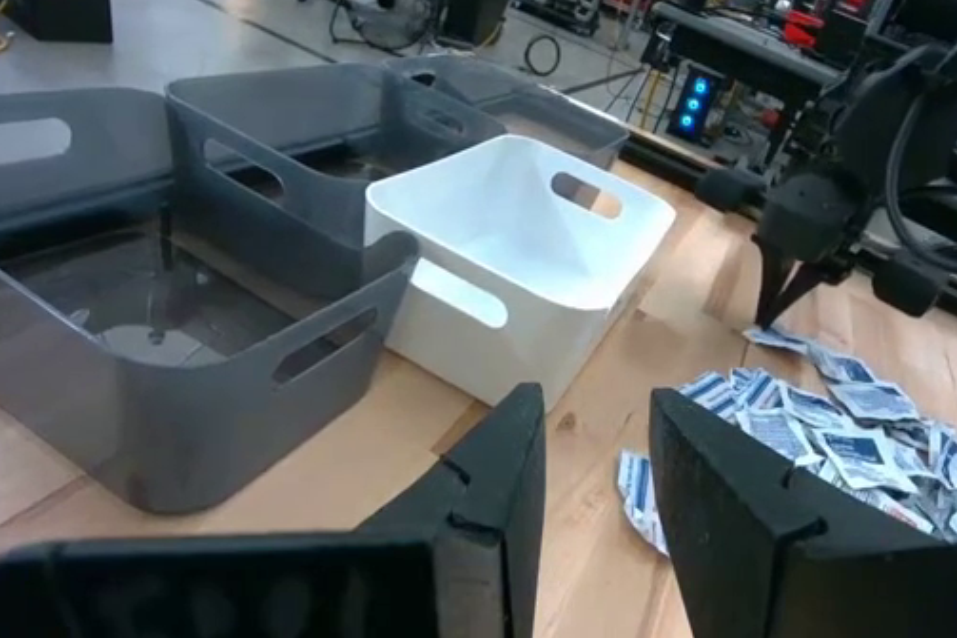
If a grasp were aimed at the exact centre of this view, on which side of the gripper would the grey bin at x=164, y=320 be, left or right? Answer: Left
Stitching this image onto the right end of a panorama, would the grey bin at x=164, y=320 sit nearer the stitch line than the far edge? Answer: Yes
